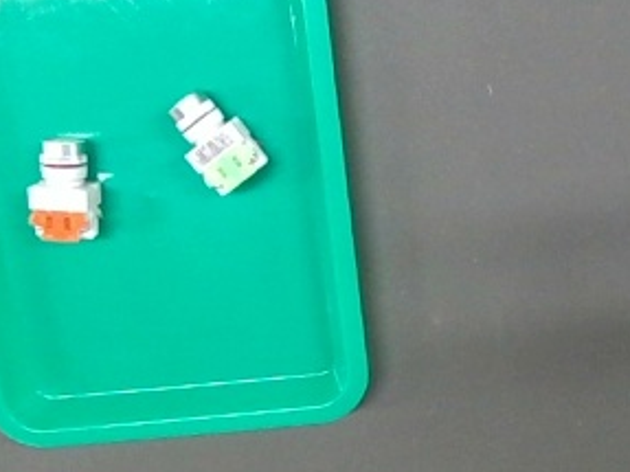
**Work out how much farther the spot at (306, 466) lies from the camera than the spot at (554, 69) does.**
My estimate is 8.6 cm.

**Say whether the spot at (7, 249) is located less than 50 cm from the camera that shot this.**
No.

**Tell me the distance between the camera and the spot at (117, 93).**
The camera is 56.4 cm from the spot at (117, 93).

